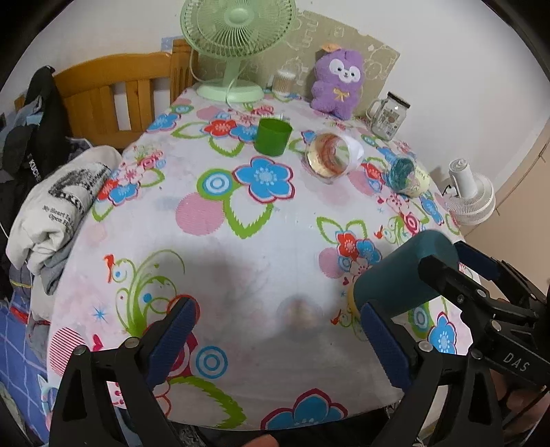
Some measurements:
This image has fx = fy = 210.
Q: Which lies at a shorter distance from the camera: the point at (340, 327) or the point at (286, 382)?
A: The point at (286, 382)
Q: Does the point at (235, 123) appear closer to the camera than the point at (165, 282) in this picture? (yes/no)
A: No
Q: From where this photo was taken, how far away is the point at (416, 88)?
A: Roughly 45.9 cm
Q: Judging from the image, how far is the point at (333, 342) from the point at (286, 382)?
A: Roughly 6.0 cm
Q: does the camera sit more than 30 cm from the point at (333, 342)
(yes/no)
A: No
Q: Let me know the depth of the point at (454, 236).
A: Roughly 35.5 cm
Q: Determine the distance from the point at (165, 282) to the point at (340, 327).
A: Roughly 17.3 cm
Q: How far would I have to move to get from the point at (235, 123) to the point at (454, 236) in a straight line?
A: Roughly 52.6 cm
